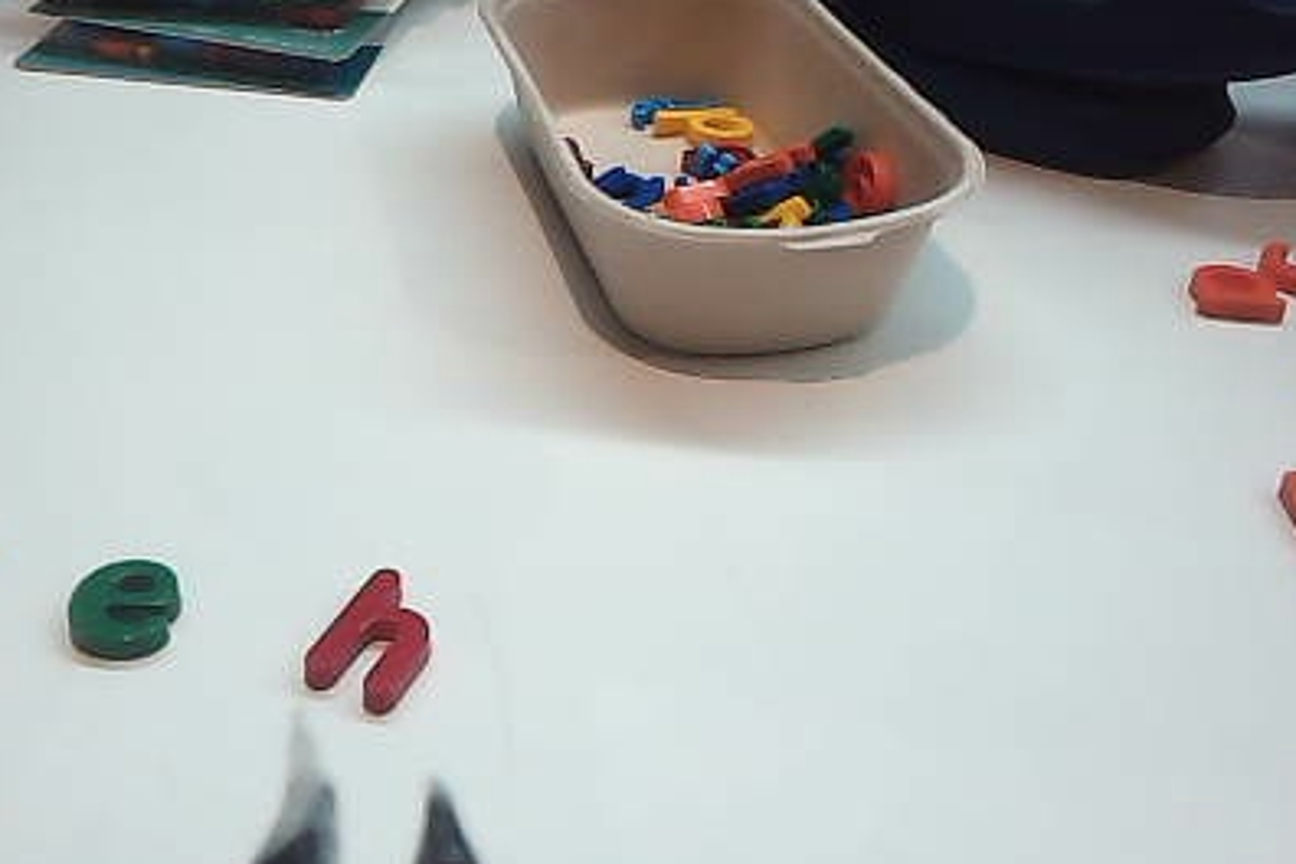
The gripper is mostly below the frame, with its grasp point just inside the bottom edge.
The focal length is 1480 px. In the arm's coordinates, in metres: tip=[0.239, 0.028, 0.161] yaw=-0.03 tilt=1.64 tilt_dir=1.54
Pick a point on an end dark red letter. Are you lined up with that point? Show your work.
End dark red letter: pixel (371, 639)
Going straight down, the gripper lands: below the picture
Gap right in the picture ≈ -0.021 m
Gap up in the picture ≈ 0.167 m
Picture right, in the arm's axes = (cos(yaw), sin(yaw)) = (cos(-0.03), sin(-0.03)) = (1.000, -0.030)
Picture up, in the arm's axes = (-sin(yaw), cos(yaw)) = (0.030, 1.000)
Move = gap right * picture right + gap up * picture up = -0.021 * (1.000, -0.030) + 0.167 * (0.030, 1.000) = (-0.016, 0.168) m
New position = tip + move = (0.239, 0.028) + (-0.016, 0.168) = (0.223, 0.196) m
Distance to move = sqrt((-0.016)^2 + 0.168^2) = 0.169 m
Lined up (within 0.02 m)? 0.169 >= 0.02, so no
